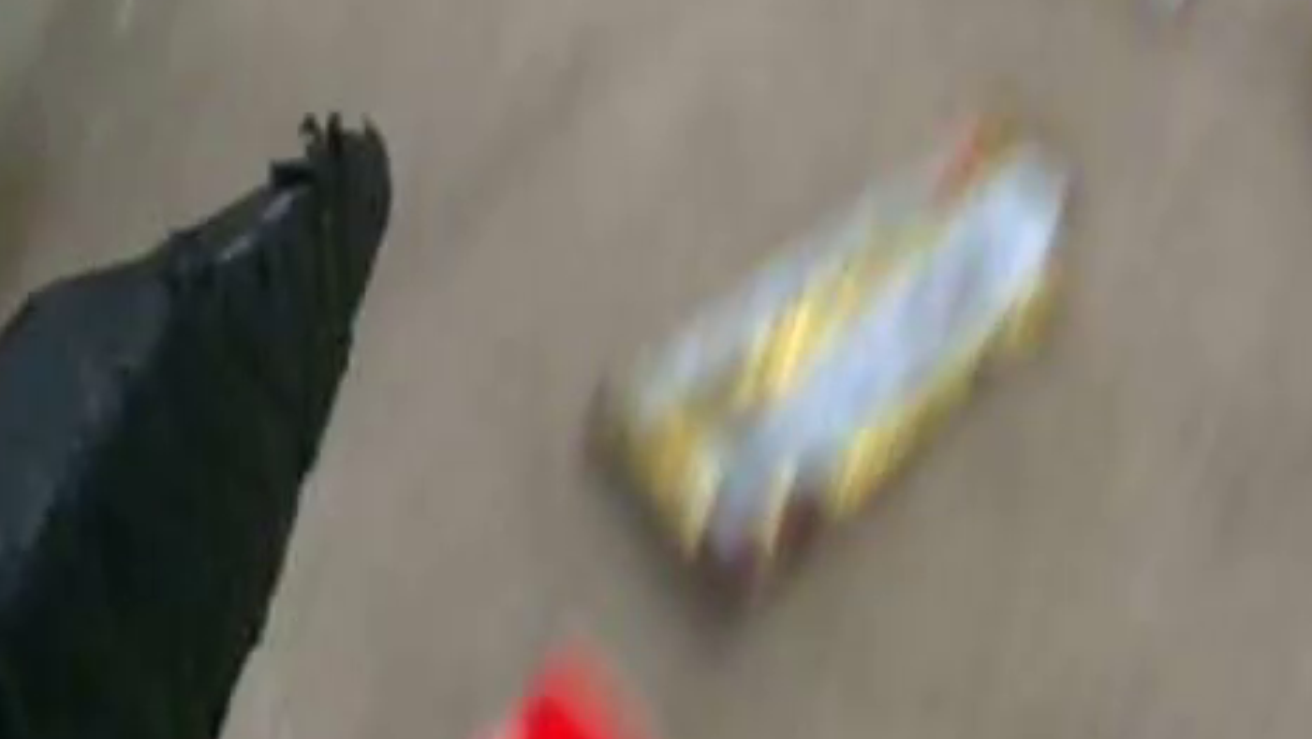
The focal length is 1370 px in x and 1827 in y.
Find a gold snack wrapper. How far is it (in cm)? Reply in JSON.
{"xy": [757, 428], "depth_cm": 43.3}
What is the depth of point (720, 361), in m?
0.445
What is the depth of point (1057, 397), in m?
0.471
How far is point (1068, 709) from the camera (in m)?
0.417
